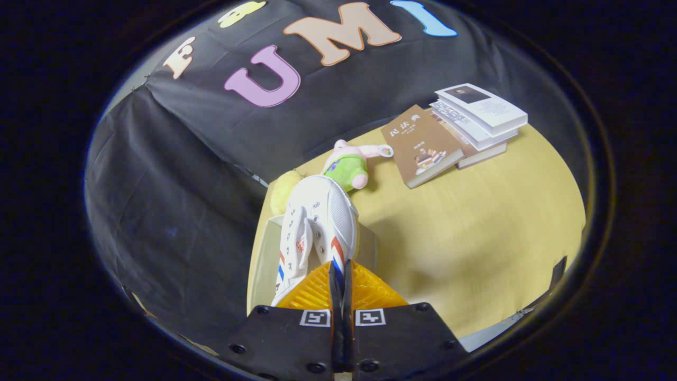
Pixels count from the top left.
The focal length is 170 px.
Depth estimate for the white shoe at pixel x=317, y=228, please.
Answer: 16.2 cm
quick q: the plush toy at pixel x=346, y=161 farther from cam than the open storage box at pixel x=264, y=253? Write 1 for yes and 0 for no.
Answer: 1
Tell me by how much the point at x=239, y=148 is farther from the camera than the point at x=292, y=94.
Answer: 19.3 cm
What's the length of the vector from the plush toy at pixel x=346, y=161 to the open storage box at pixel x=264, y=253?
Answer: 32.4 cm
Estimate depth: the point at x=200, y=205.
Answer: 62.4 cm
The point at x=347, y=123 is how far from the camera?
Answer: 71.2 cm
What distance separates the point at x=419, y=118 from the camera?
Answer: 43.9 cm
Depth check: which is nearer the camera, the point at x=470, y=180 or the point at x=256, y=189?
Answer: the point at x=470, y=180
